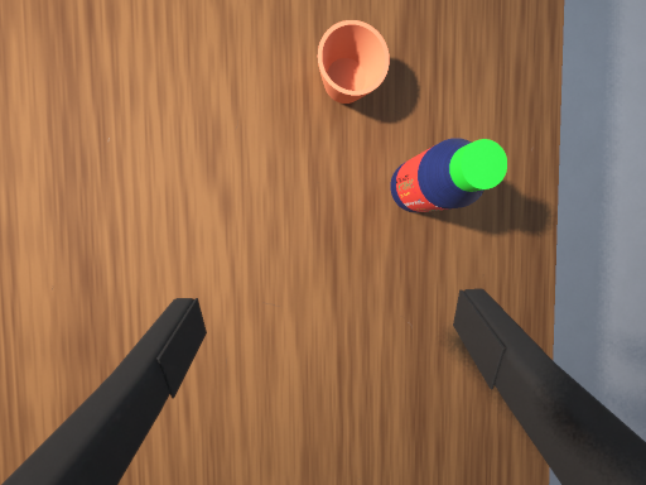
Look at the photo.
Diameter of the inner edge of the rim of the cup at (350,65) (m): 0.049
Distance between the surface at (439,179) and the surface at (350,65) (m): 0.138
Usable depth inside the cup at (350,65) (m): 0.031
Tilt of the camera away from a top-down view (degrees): 7
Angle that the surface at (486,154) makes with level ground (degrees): 0
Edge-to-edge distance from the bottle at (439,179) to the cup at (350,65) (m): 0.061
